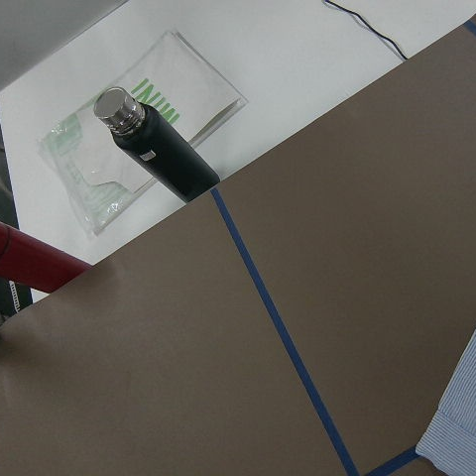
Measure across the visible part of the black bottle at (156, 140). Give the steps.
Actual size ≈ 6.9 cm
Endpoints: (137, 161), (172, 125)
Apparent size = √((172 − 137)² + (161 − 125)²) = 50 px
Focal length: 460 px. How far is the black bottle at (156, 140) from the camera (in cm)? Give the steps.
Depth = focal length × actual size / apparent size = 460 × 6.9 / 50 = 63.5 cm
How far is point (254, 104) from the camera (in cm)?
80.8
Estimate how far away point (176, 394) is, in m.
0.527
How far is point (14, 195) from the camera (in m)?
0.912
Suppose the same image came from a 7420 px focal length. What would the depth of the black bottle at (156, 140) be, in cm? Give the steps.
Depth = focal length × actual size / apparent size = 7420 × 6.9 / 50 = 1024.0 cm
